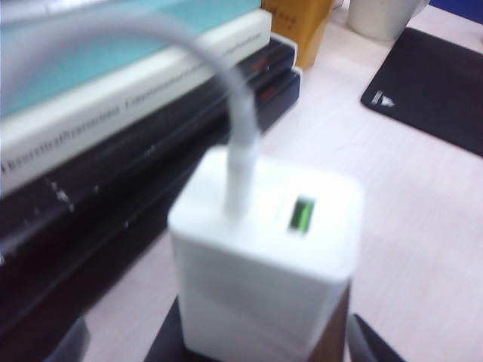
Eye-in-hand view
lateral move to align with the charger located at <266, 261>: right 1.3 cm
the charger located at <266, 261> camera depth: 7.3 cm
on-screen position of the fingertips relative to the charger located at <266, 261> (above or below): below
